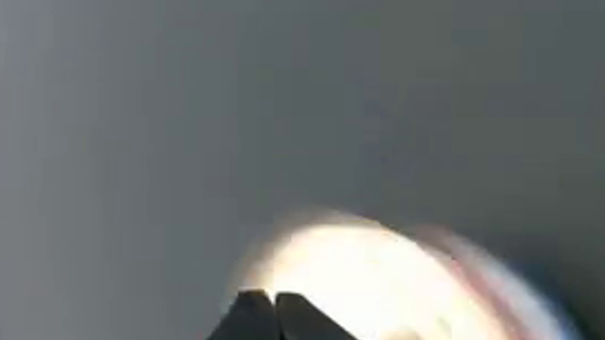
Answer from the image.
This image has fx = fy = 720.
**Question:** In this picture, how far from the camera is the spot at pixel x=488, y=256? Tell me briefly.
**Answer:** 20.0 cm.

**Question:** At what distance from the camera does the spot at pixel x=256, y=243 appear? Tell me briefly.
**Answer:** 25.8 cm from the camera.

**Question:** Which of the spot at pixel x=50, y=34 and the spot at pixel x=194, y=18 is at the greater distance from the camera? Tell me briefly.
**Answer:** Farther: the spot at pixel x=50, y=34

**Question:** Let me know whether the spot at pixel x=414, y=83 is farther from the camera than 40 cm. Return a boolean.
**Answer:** False

